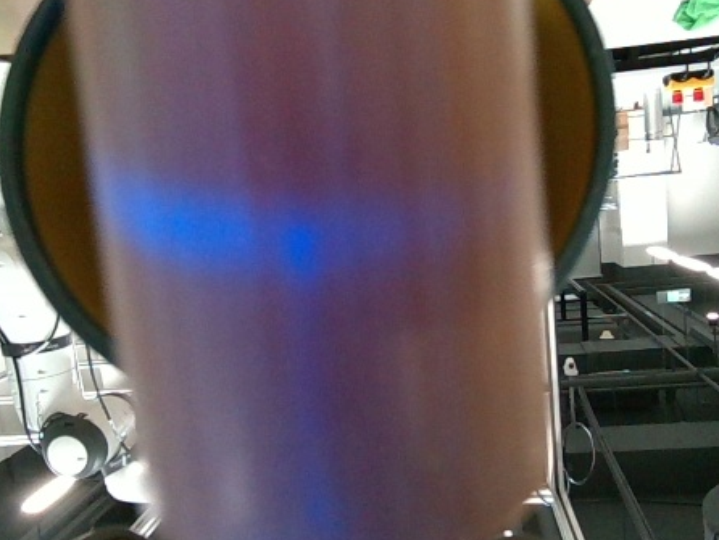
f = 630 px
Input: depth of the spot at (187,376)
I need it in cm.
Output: 7.7
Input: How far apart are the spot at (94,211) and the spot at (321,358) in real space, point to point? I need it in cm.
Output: 5.0
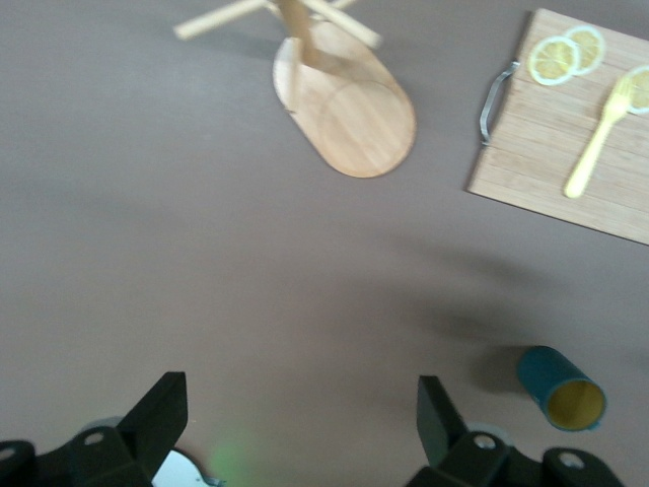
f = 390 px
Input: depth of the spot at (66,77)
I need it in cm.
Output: 54.1
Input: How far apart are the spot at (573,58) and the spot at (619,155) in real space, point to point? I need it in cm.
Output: 14.5
